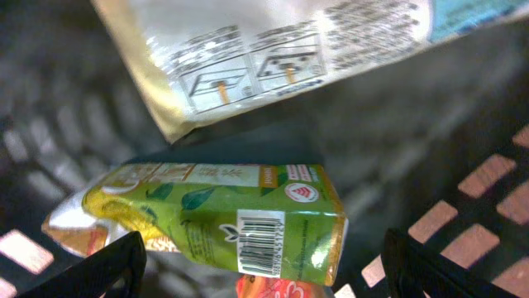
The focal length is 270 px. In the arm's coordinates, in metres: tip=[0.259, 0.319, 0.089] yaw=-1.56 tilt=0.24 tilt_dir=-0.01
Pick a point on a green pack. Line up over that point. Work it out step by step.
Green pack: pixel (250, 218)
Going straight down, the gripper lands at: (263, 226)
Offset right in the picture ≈ -0.005 m
Offset up in the picture ≈ 0.004 m
Picture right, in the arm's axes = (cos(yaw), sin(yaw)) = (cos(-1.56), sin(-1.56)) = (0.011, -1.000)
Picture up, in the arm's axes = (-sin(yaw), cos(yaw)) = (1.000, 0.011)
Move = offset right × picture right + offset up × picture up = -0.005 × (0.011, -1.000) + 0.004 × (1.000, 0.011) = (0.004, 0.005) m
Goal = tip + move = (0.259, 0.319) + (0.004, 0.005) = (0.263, 0.324) m
Distance to move = √(0.004² + 0.005²) = 0.006 m
Lined up before the move (within 0.02 m)? 0.006 < 0.02, so yes
